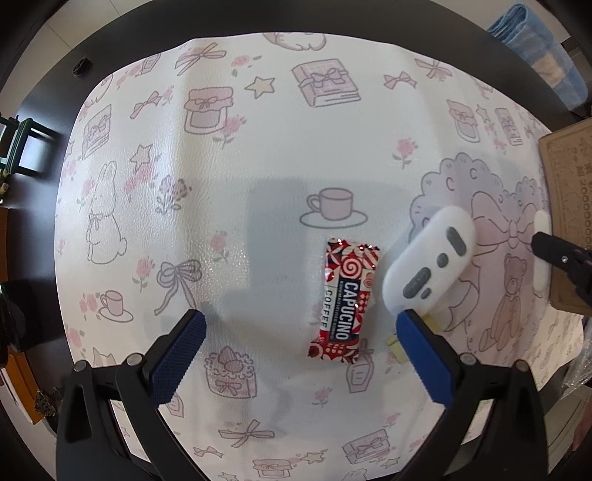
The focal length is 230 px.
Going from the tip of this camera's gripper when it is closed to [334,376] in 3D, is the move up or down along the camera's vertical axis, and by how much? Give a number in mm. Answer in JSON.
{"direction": "down", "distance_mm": 44}

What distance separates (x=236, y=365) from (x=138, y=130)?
164 mm

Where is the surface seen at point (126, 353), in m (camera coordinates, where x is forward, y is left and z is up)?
(0.111, 0.122, -0.077)

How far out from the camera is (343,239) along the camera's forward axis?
0.390ft

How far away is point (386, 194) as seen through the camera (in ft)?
0.394

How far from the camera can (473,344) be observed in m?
0.125

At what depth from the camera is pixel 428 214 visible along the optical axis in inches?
4.79

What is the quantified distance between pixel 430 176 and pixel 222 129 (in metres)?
0.129

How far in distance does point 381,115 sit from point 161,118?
0.463 feet

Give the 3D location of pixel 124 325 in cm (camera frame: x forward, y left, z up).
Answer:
(11.1, 11.7, -5.4)

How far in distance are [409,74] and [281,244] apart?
15.6 centimetres

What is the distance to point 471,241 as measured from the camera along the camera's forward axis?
11.2cm

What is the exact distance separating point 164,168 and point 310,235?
0.095 meters

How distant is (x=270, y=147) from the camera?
11.6cm

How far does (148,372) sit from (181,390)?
0.263 ft

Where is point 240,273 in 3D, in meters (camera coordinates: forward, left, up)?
(0.116, 0.031, -0.015)

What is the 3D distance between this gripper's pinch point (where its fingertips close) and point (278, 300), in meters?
0.018

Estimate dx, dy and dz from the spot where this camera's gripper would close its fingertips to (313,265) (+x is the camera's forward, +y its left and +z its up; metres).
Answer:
(-0.013, -0.007, 0.024)

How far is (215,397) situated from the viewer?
0.115 meters

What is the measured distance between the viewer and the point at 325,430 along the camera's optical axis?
0.119 metres

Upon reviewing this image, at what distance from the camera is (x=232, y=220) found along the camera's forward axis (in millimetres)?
115

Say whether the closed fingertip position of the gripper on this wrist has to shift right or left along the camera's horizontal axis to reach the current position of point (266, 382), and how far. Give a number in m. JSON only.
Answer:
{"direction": "left", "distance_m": 0.020}
